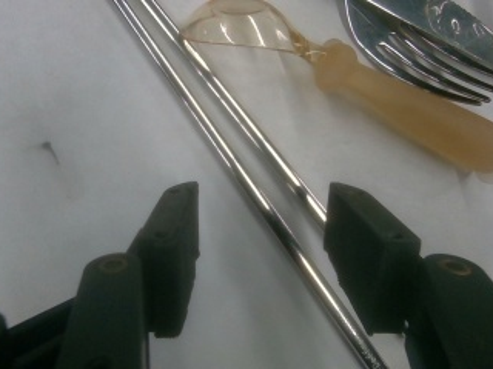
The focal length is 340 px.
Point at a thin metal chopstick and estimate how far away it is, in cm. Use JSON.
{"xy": [347, 326], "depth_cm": 13.0}
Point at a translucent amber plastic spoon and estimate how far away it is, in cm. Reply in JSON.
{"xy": [487, 149], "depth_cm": 11.5}
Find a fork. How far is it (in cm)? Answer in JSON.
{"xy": [401, 49], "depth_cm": 12.6}
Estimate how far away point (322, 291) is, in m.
0.130
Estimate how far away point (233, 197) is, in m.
0.127
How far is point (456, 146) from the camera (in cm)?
11.6
